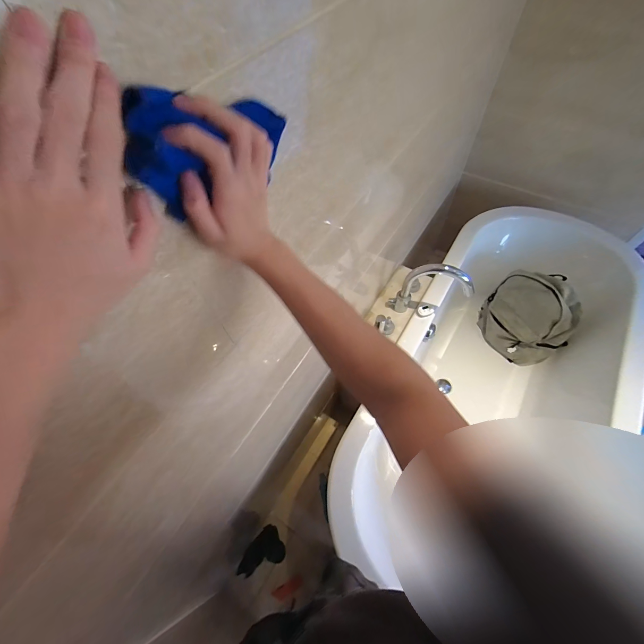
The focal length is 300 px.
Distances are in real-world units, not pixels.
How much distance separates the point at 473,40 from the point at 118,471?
5.329 ft

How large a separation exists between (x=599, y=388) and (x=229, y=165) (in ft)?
5.139

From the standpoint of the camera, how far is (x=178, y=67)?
0.730ft

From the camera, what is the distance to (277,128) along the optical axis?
30.2 cm

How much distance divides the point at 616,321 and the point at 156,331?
4.745 ft

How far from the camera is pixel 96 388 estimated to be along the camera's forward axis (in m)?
0.283

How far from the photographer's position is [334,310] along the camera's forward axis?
0.331 meters

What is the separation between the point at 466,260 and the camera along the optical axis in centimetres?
143.8

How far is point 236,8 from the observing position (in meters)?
0.241

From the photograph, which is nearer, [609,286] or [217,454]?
[217,454]

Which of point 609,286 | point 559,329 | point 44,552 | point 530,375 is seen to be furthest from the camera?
point 530,375

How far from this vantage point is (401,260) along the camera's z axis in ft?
3.938

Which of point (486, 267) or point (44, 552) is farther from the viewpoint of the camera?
point (486, 267)

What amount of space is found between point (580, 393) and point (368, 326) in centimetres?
139.9

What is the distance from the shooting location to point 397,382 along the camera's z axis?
0.339 meters

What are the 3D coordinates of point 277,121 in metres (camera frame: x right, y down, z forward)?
(-0.044, -0.199, 0.299)

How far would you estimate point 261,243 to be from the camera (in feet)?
1.020

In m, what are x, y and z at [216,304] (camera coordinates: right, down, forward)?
(-0.132, -0.022, 0.378)

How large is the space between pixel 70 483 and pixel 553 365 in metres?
1.633

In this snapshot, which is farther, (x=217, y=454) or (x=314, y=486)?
(x=314, y=486)

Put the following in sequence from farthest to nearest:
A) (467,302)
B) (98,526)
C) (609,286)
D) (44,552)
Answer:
(467,302), (609,286), (98,526), (44,552)

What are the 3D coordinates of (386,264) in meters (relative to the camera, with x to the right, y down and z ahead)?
(0.233, -0.206, 1.087)

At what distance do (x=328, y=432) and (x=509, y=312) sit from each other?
3.089ft
